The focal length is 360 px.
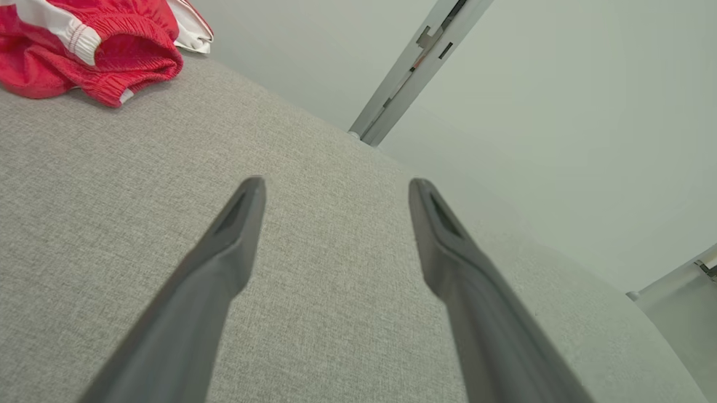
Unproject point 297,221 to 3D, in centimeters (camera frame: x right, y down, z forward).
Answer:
(-4.8, 1.5, 27.5)

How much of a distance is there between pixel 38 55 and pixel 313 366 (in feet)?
0.890

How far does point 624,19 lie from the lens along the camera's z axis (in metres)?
0.640

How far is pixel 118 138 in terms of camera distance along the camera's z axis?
230mm

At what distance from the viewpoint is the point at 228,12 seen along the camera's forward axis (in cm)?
59.7

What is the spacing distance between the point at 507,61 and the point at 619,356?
0.507 m

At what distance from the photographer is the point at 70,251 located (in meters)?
0.171

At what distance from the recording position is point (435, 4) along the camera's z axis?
613 mm

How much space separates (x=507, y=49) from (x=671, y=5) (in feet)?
0.942

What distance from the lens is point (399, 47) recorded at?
65.6 cm

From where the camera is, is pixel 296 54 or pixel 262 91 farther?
pixel 296 54

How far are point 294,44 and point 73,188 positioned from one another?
537 mm

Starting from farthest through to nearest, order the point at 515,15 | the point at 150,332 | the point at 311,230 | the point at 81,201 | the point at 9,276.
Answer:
1. the point at 515,15
2. the point at 311,230
3. the point at 81,201
4. the point at 9,276
5. the point at 150,332

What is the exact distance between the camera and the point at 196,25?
1.253ft

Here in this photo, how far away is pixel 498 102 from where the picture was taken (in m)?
0.734

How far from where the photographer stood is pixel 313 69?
67.3 centimetres

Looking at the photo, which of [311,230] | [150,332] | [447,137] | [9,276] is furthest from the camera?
[447,137]

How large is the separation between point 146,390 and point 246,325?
0.158 metres

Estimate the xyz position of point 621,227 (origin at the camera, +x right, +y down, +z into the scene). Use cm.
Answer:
(66.9, 6.4, 96.0)

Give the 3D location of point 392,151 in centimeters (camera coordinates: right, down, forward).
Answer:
(7.5, -11.1, 79.4)

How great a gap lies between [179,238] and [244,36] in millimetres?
544

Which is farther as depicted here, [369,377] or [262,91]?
[262,91]

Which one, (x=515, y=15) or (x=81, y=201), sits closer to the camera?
(x=81, y=201)
